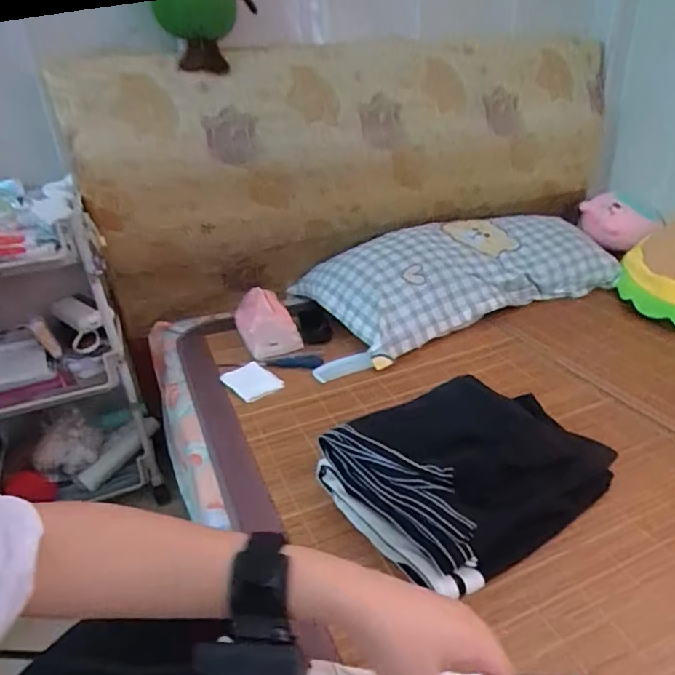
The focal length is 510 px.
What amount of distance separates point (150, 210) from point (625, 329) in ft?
2.903

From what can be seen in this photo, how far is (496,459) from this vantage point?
53.4cm

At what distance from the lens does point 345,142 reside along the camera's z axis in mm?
1008

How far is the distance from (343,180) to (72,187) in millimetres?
488

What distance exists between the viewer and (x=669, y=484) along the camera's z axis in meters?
0.607

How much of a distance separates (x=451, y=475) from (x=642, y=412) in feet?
1.254

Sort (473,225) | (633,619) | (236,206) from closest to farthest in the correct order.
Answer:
(633,619) → (236,206) → (473,225)

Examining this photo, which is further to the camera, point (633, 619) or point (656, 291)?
point (656, 291)

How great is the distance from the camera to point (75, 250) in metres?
0.792

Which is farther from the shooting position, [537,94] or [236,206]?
[537,94]

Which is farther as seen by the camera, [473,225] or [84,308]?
[473,225]

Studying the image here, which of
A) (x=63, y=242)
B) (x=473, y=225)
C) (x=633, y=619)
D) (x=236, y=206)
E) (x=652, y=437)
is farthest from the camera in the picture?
(x=473, y=225)

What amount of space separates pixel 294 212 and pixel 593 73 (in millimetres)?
842

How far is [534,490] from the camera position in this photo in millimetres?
526

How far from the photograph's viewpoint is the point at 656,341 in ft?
2.968

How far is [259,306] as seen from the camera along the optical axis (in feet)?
3.145

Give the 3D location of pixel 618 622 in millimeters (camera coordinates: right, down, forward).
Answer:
(260, 264, 471)

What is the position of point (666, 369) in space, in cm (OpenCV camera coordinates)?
(53.6, 5.2, 82.8)

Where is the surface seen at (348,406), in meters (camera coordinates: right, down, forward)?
(0.016, 0.107, 0.794)

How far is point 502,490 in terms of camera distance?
515 millimetres

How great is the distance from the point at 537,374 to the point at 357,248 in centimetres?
43.9

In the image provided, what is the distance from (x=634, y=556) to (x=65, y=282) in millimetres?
958

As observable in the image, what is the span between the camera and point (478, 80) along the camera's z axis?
1.107m
